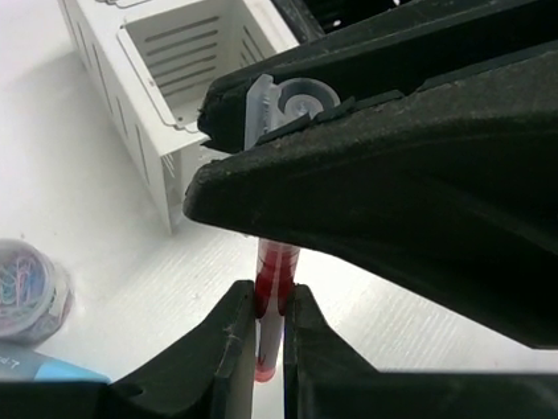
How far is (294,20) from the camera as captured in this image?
321 mm

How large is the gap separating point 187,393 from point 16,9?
1.553 ft

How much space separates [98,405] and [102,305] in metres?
0.35

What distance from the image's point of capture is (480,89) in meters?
0.07

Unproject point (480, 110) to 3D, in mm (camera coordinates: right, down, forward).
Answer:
(26, -13, 67)

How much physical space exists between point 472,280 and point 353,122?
43 mm

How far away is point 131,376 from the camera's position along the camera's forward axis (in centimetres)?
8.2

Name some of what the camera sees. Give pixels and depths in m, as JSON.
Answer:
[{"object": "jar", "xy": [9, 287], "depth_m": 0.324}]

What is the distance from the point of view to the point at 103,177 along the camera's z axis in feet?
1.32

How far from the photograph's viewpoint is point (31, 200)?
15.22 inches

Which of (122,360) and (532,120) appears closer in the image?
(532,120)

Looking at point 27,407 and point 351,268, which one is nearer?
point 27,407

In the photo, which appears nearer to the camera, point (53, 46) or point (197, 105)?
point (197, 105)

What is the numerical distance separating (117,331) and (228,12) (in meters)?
0.23

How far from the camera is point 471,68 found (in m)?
0.07

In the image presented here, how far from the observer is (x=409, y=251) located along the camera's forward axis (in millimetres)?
94

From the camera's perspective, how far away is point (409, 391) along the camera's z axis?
3.4cm

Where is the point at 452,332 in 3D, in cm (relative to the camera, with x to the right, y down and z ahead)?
(13.4, 9.5, 38.9)
